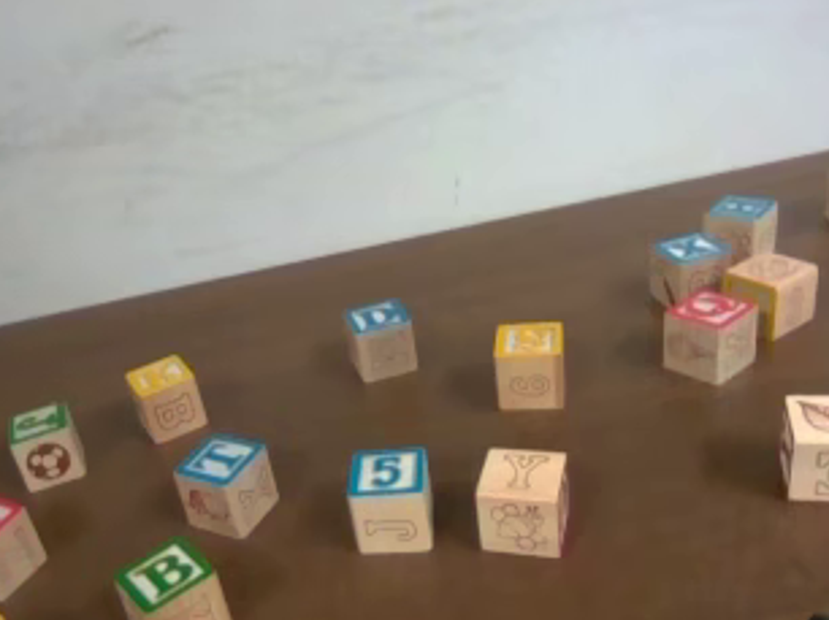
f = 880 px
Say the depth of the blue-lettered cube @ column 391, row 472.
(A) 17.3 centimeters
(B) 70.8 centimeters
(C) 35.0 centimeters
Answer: (C) 35.0 centimeters
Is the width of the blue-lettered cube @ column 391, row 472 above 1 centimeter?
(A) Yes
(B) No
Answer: (A) Yes
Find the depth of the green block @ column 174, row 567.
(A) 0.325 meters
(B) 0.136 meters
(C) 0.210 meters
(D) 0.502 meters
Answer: (A) 0.325 meters
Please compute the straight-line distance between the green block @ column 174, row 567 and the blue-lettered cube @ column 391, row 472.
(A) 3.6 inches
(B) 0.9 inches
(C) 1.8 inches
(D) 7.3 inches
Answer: (A) 3.6 inches
